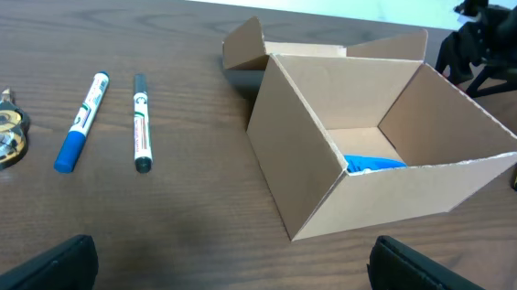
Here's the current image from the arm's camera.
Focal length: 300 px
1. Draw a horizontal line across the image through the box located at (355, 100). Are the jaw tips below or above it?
Below.
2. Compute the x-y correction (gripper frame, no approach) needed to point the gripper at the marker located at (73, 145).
Left by 5.5 inches; down by 1.7 inches.
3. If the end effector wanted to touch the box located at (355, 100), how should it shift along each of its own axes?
Right by 5.9 inches; down by 1.3 inches; forward by 10.8 inches.
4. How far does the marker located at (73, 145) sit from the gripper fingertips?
8.6 inches.
